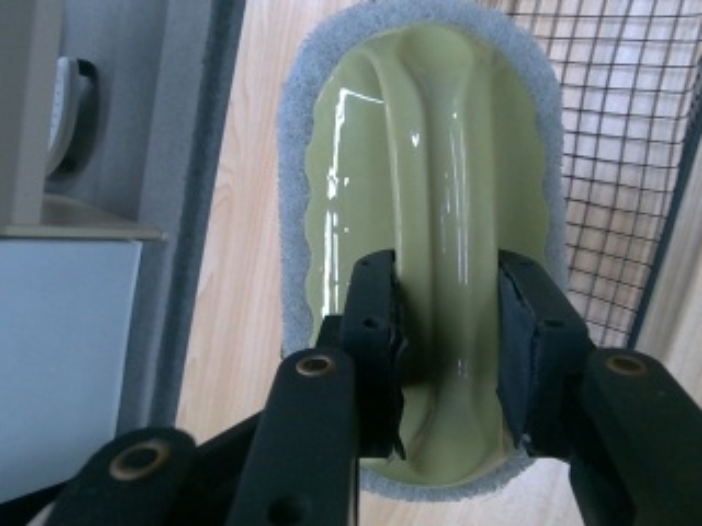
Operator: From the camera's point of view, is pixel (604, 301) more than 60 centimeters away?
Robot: nope
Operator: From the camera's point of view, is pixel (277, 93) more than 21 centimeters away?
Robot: yep
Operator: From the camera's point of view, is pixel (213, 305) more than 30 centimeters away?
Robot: yep
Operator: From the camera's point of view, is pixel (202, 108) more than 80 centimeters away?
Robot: yep
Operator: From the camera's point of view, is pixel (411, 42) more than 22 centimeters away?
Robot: nope
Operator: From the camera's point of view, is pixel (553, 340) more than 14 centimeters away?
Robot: nope
